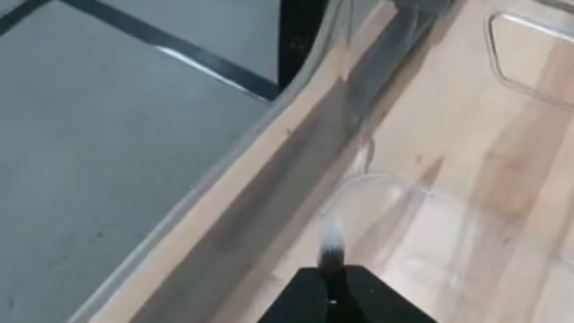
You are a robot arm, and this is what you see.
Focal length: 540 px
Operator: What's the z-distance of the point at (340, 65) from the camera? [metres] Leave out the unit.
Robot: 0.29
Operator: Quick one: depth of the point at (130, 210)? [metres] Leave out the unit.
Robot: 1.28
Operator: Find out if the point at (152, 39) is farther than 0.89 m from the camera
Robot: yes
